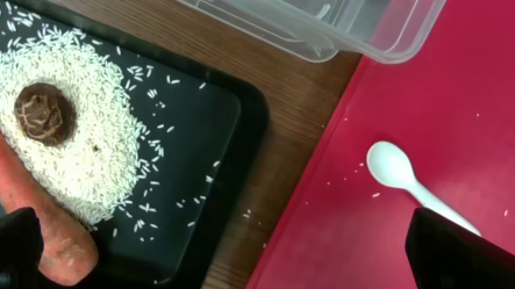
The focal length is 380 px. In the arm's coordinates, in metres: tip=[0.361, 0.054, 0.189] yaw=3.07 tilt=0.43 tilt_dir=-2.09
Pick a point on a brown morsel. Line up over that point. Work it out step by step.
Brown morsel: at (44, 109)
Spot straight below the gripper: (174, 119)
Gap right in the image ≈ -0.086 m
Gap up in the image ≈ 0.012 m
Image right, in the arm's axes = (cos(yaw), sin(yaw)) = (cos(3.07), sin(3.07)) = (-0.997, 0.072)
Image up, in the arm's axes = (-sin(yaw), cos(yaw)) = (-0.072, -0.997)
Move = gap right × image right + gap up × image up = -0.086 × (-0.997, 0.072) + 0.012 × (-0.072, -0.997) = (0.085, -0.018) m
Goal = tip + move = (0.361, 0.054) + (0.085, -0.018) = (0.446, 0.036) m
Distance to move = √(0.085² + (-0.018)²) = 0.087 m
Lined up already (within 0.02 m)? 0.087 ≥ 0.02, so no
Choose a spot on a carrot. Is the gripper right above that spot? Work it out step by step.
Carrot: at (70, 250)
Spot straight below the gripper: (174, 119)
Gap right in the image ≈ -0.071 m
Gap up in the image ≈ -0.082 m
Image right, in the arm's axes = (cos(yaw), sin(yaw)) = (cos(3.07), sin(3.07)) = (-0.997, 0.072)
Image up, in the arm's axes = (-sin(yaw), cos(yaw)) = (-0.072, -0.997)
Move = gap right × image right + gap up × image up = -0.071 × (-0.997, 0.072) + (-0.082) × (-0.072, -0.997) = (0.077, 0.077) m
Goal = tip + move = (0.361, 0.054) + (0.077, 0.077) = (0.438, 0.131) m
Distance to move = √(0.077² + 0.077²) = 0.109 m
Lined up (within 0.02 m)? 0.109 ≥ 0.02, so no
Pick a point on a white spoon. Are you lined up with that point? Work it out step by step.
White spoon: at (387, 161)
Spot straight below the gripper: (174, 119)
Gap right in the image ≈ 0.183 m
Gap up in the image ≈ -0.040 m
Image right, in the arm's axes = (cos(yaw), sin(yaw)) = (cos(3.07), sin(3.07)) = (-0.997, 0.072)
Image up, in the arm's axes = (-sin(yaw), cos(yaw)) = (-0.072, -0.997)
Move = gap right × image right + gap up × image up = 0.183 × (-0.997, 0.072) + (-0.040) × (-0.072, -0.997) = (-0.180, 0.053) m
Goal = tip + move = (0.361, 0.054) + (-0.180, 0.053) = (0.181, 0.107) m
Distance to move = √((-0.180)² + 0.053²) = 0.188 m
Lined up (within 0.02 m)? 0.188 ≥ 0.02, so no
